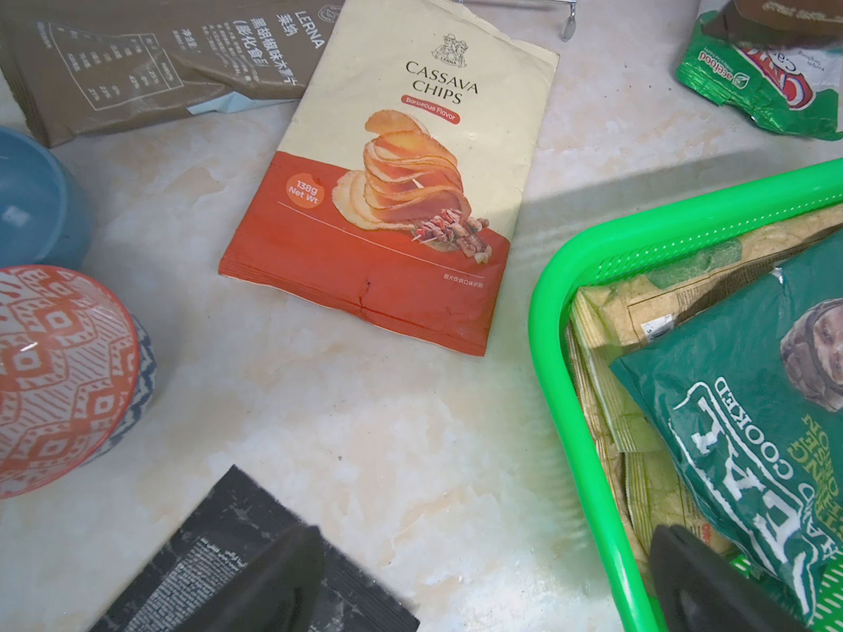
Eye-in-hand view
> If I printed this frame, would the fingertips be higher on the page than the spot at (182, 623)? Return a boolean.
True.
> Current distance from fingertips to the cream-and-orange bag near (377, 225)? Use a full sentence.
Measured from the fingertips, the cream-and-orange bag is 8.9 inches away.
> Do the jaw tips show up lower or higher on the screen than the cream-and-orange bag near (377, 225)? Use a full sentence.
In the shot, the jaw tips appear lower than the cream-and-orange bag near (377, 225).
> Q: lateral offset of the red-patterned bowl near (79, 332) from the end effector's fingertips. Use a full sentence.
The left/right gap between the gripper fingers and the red-patterned bowl measures 8.4 inches to the left.
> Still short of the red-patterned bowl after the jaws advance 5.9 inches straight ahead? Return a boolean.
false
